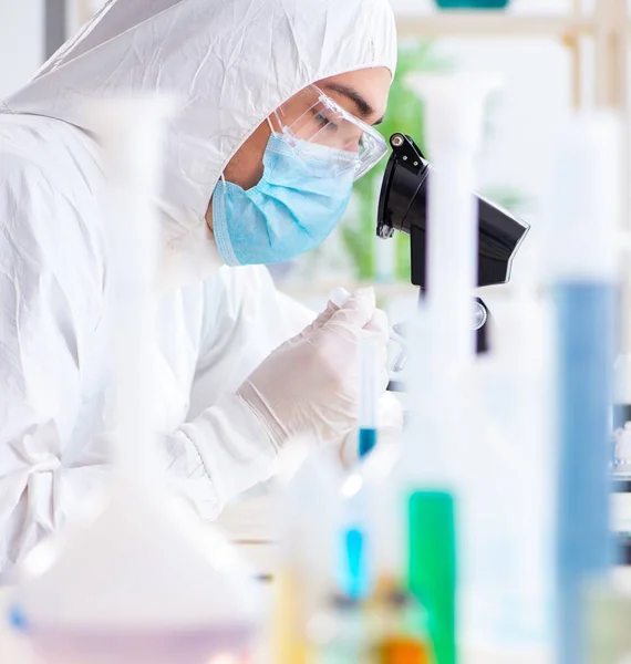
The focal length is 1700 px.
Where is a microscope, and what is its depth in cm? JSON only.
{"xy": [414, 225], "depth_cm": 132.9}
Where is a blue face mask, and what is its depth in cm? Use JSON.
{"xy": [281, 206], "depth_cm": 135.7}
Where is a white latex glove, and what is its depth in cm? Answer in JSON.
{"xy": [318, 374], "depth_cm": 122.6}
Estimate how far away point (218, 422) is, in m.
1.217
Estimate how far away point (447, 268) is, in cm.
69.9
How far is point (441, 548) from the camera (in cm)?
69.2
